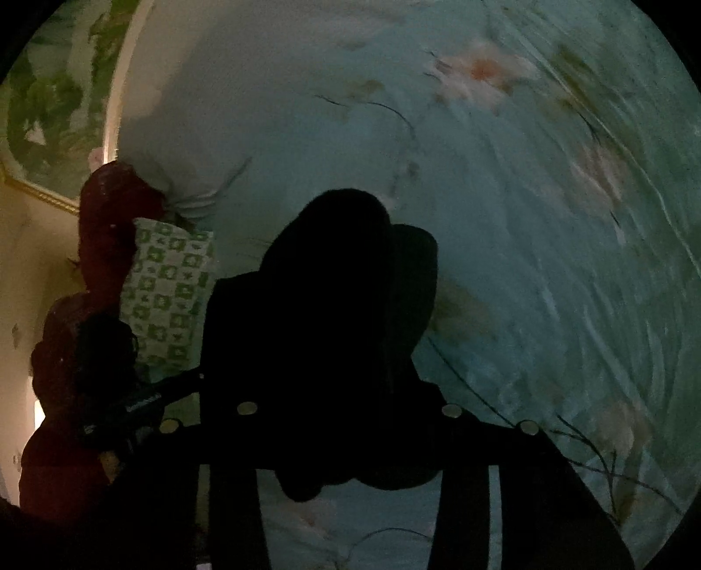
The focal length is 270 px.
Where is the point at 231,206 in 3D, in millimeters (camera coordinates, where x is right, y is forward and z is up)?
(-228, 472, 169)

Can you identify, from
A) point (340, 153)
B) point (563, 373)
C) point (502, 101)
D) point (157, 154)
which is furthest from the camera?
point (157, 154)

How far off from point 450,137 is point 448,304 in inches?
5.22

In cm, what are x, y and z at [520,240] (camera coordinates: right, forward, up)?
(9.8, 13.1, 3.0)

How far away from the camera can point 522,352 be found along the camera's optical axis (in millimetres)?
117

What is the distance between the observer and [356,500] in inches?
6.16

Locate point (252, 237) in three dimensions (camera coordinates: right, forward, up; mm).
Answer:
(-145, 382, 84)

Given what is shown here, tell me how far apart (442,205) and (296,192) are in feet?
0.656

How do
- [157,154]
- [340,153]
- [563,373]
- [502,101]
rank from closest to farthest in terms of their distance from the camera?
1. [563,373]
2. [502,101]
3. [340,153]
4. [157,154]

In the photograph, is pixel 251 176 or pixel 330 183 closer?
pixel 330 183

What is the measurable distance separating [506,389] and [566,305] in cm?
5.4

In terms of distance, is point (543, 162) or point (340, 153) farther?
point (340, 153)

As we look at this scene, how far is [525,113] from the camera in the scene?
13.1 centimetres

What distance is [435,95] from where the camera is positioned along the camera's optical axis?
187 mm

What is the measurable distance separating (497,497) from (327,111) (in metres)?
0.392

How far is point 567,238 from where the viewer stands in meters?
0.110

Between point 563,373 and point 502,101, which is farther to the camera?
point 502,101

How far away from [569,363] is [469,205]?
4.50 inches

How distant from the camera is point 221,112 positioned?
0.339 metres

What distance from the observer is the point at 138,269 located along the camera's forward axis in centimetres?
46.6

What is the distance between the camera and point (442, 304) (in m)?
0.158

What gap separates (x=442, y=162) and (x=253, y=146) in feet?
1.246

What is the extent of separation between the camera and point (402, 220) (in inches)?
7.73
